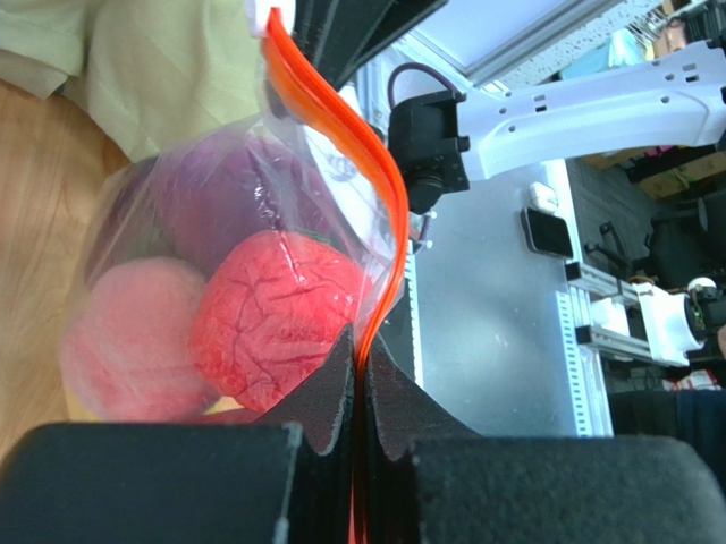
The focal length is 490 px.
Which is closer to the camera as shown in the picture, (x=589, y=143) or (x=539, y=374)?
(x=589, y=143)

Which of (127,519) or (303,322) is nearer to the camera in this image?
(127,519)

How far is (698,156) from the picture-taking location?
3700 millimetres

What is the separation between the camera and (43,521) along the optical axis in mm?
30

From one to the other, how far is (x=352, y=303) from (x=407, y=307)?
1.284 feet

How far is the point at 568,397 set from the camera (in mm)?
725

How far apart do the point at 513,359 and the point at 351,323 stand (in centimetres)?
55.4

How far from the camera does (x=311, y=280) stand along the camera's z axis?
0.491ft

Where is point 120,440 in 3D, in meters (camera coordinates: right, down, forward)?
(-0.017, 0.012, 0.034)

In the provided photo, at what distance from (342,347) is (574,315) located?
0.766 meters

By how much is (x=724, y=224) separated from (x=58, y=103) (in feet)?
10.361

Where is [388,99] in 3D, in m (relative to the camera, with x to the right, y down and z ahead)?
(0.032, -0.215, 0.611)

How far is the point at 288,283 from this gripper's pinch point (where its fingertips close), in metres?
0.027

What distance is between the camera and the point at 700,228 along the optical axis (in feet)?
9.015

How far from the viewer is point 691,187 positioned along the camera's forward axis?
387.6 cm

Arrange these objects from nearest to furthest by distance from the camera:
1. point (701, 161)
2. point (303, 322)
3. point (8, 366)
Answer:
point (303, 322)
point (8, 366)
point (701, 161)

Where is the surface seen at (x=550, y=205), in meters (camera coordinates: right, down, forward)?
(0.312, -0.110, 0.814)

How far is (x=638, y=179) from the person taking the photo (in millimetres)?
3975

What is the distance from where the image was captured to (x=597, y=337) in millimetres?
795

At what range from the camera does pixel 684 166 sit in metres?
3.779

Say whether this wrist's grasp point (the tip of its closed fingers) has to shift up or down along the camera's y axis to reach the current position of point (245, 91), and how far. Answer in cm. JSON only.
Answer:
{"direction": "up", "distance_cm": 13.4}

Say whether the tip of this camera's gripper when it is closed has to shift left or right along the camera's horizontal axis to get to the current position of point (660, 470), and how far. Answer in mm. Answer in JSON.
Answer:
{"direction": "right", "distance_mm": 21}

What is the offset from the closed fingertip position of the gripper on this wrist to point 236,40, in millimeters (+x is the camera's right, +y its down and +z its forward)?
(-77, -163, 153)

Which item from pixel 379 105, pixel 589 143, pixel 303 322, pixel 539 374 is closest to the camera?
pixel 303 322

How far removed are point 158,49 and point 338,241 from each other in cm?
21.8

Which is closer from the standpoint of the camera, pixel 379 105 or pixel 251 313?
pixel 251 313

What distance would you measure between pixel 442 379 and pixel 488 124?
0.279 metres
